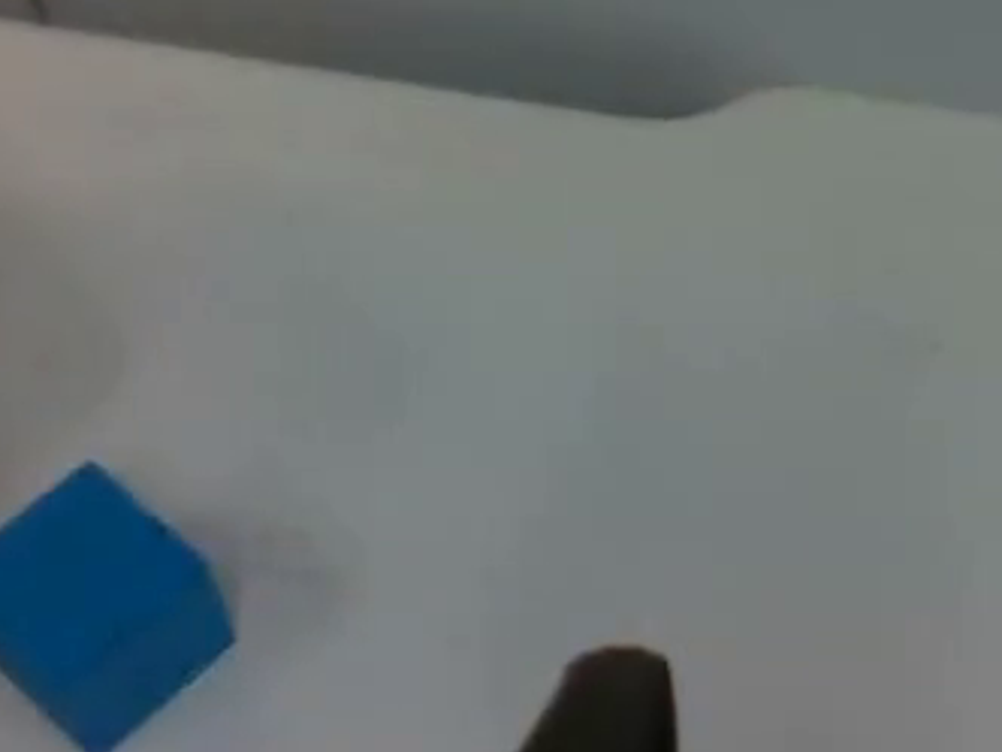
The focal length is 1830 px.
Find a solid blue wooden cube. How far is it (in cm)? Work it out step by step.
Position in the image: (86, 605)
Edges: (16, 515), (172, 696)
Apparent size = sqrt((172 - 16)^2 + (696 - 515)^2) = 239 px
Real size: about 6.6 cm
Depth = focal length * real size / apparent size = 1830 * 6.6 / 239 = 50.5 cm
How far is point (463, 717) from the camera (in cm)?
52.4
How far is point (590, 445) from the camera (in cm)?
58.3
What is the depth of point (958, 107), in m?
0.684
